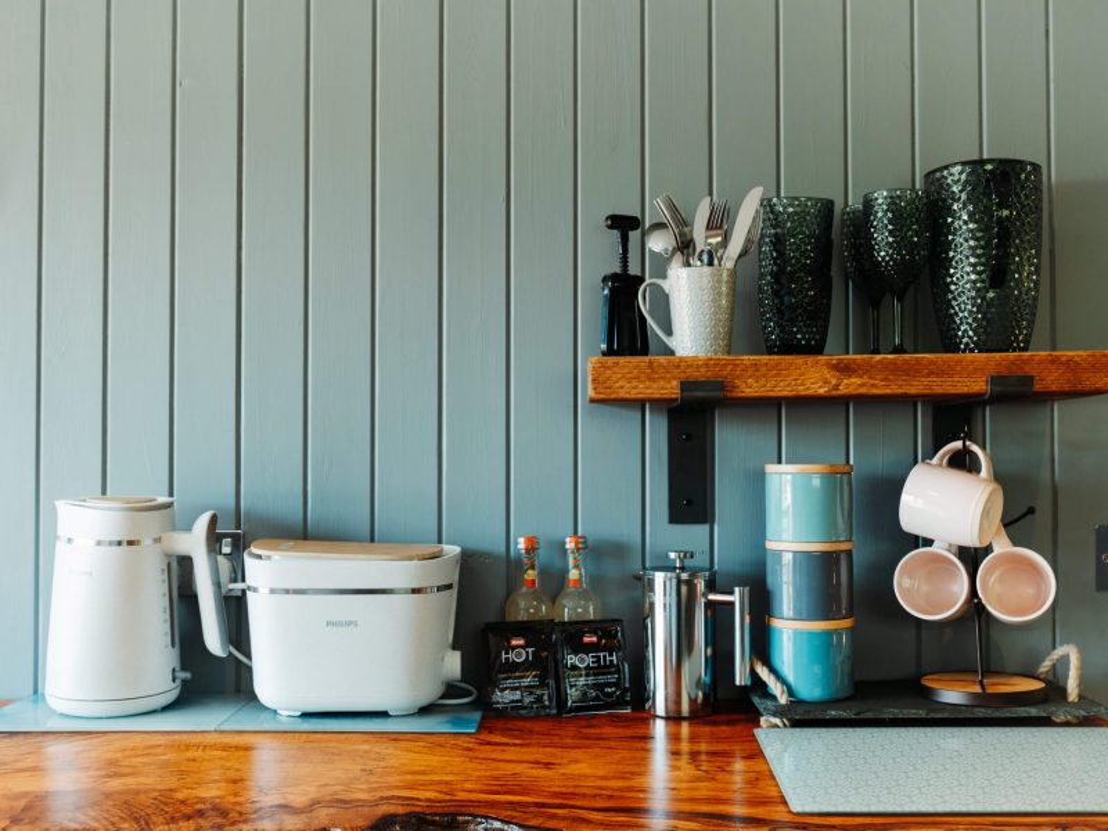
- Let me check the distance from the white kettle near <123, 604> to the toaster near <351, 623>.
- 0.27m
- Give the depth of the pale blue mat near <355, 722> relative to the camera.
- 1.73m
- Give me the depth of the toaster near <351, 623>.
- 1.72m
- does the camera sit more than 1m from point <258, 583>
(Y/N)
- Y
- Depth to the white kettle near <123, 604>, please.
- 1.75m
